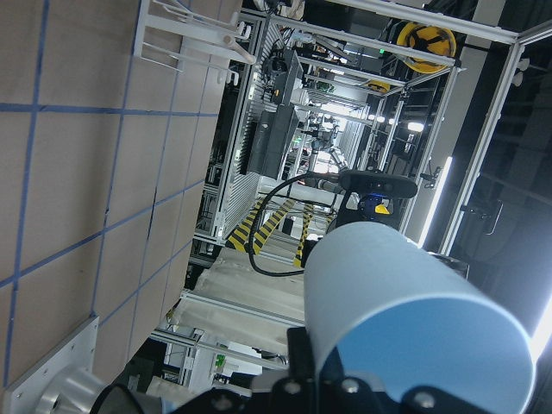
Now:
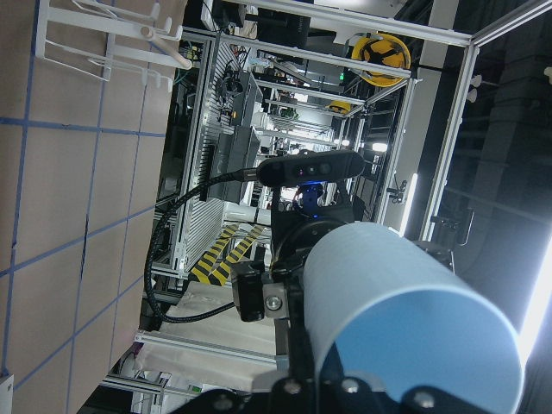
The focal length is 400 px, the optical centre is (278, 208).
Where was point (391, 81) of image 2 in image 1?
[433, 68]
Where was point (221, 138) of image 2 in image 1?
[263, 115]
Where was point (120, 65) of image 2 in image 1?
[191, 60]
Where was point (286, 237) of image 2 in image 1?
moved
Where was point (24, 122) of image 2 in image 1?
[122, 111]
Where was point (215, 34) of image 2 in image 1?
[265, 14]
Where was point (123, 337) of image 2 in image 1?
[172, 294]
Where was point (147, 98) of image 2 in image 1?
[207, 83]
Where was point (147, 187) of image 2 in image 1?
[200, 162]
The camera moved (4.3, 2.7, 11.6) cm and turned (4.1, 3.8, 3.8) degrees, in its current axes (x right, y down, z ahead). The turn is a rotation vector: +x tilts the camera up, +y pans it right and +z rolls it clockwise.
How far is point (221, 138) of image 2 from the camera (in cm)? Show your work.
Match in image 1: (263, 115)
Lens distortion: small
Without the rotation = (263, 115) rotated by (-4.1, -3.8, -3.8) degrees = (232, 146)
Disparity in x = 232 − 221 = 11 px
Pixels from centre = 232 − 278 = -46 px
Depth = (focal length × move right − pixels from centre × move ahead) ÷ disparity = (400 × 4.3 − (-46) × 11.6) ÷ 11 = (1720 − (-533.6)) ÷ 11 = 2253.6 ÷ 11 = 204.9 cm
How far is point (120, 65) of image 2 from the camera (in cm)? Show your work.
Match in image 1: (191, 60)
Lens distortion: small
Without the rotation = (191, 60) rotated by (-4.1, -3.8, -3.8) degrees = (156, 96)
Disparity in x = 156 − 120 = 36 px
Pixels from centre = 156 − 278 = -122 px
Depth = (focal length × move right − pixels from centre × move ahead) ÷ disparity = (400 × 4.3 − (-122) × 11.6) ÷ 36 = (1720 − (-1415.2)) ÷ 36 = 3135.2 ÷ 36 = 87.1 cm
